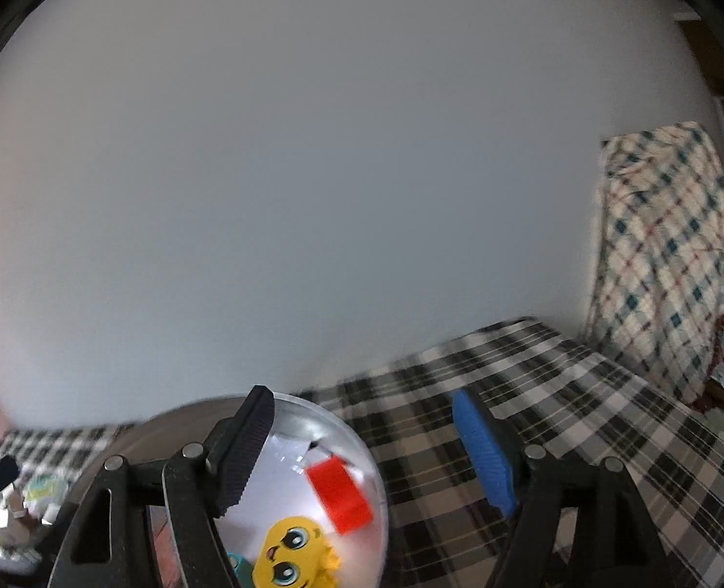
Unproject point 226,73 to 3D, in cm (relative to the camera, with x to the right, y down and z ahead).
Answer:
(-15.5, -25.7, 24.8)

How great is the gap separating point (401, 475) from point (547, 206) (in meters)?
0.419

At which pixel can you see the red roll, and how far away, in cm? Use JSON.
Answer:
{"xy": [342, 494], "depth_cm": 14.7}

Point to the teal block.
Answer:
(240, 567)

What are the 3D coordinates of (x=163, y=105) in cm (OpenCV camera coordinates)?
(-23.1, -22.6, 24.0)

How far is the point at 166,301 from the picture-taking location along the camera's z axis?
0.995 ft

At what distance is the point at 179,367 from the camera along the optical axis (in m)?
0.325

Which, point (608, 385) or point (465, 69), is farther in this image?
point (465, 69)

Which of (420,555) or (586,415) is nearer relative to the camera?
(420,555)

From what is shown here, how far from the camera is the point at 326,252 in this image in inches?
13.09

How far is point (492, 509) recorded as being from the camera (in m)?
0.156

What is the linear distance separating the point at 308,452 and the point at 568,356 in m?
0.323

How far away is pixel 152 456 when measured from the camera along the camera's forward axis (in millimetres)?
211

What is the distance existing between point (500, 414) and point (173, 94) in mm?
500

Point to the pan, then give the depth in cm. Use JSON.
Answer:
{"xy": [378, 482], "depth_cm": 13.7}

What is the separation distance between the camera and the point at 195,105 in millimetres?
252

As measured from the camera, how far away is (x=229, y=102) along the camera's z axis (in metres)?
0.261

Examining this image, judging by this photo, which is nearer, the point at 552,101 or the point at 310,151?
the point at 310,151

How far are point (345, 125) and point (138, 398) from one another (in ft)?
1.474

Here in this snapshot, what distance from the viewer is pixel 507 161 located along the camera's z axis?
0.350 m

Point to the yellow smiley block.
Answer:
(294, 564)
